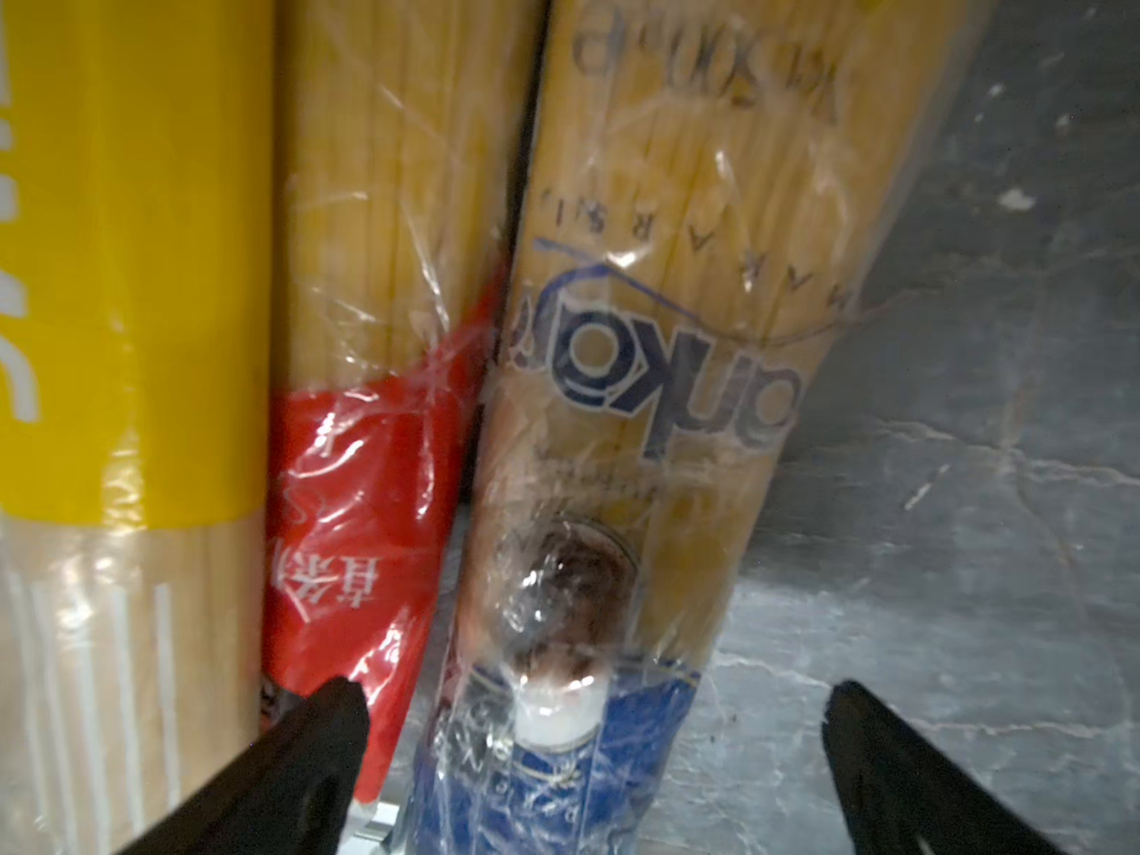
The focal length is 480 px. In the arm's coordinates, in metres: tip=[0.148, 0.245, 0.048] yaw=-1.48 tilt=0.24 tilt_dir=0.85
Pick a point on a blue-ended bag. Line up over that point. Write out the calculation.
Blue-ended bag: at (651, 296)
Spot straight below the gripper: (597, 667)
Error right in the image ≈ 0.009 m
Error up in the image ≈ 0.073 m
Image right, in the arm's axes = (cos(yaw), sin(yaw)) = (cos(-1.48), sin(-1.48)) = (0.091, -0.996)
Image up, in the arm's axes = (-sin(yaw), cos(yaw)) = (0.996, 0.091)
Move = error right × image right + error up × image up = 0.009 × (0.091, -0.996) + 0.073 × (0.996, 0.091) = (0.074, -0.002) m
Goal = tip + move = (0.148, 0.245) + (0.074, -0.002) = (0.222, 0.243) m
Distance to move = √(0.074² + (-0.002)²) = 0.074 m
Already lined up (within 0.02 m)? 0.074 ≥ 0.02, so no
